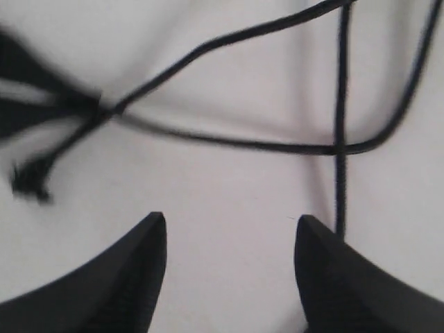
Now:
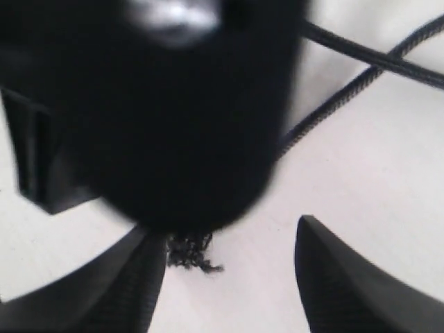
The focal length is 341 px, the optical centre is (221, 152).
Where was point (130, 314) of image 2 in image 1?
on the gripper
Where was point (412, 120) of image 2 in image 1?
[197, 114]
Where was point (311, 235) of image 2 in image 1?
on the gripper
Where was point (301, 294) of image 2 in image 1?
on the gripper
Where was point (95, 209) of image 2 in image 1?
out of view
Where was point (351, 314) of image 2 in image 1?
on the gripper
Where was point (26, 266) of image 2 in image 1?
out of view
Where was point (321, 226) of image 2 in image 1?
on the gripper
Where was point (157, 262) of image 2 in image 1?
on the gripper
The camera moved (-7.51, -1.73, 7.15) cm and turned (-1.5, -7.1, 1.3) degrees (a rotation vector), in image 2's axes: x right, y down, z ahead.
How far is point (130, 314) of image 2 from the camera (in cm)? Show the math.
Match in image 1: it moves with the camera, so can't triangulate
Depth by eye: about 8.2 cm
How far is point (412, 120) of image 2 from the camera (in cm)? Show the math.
Match in image 1: (197, 114)
Lens distortion: small
Without the rotation = (197, 114) rotated by (1.5, 7.1, -1.3) degrees = (238, 105)
Disparity in x = 238 - 412 = -174 px
Pixels from centre = 238 - 221 = 17 px
Depth = (focal length * move right - pixels from centre * move ahead) / disparity = (341 * (-7.51) - 17 * 7.15) / (-174) = (-2560.91 - 121.55) / (-174) = -2682.46 / (-174) = 15.4 cm
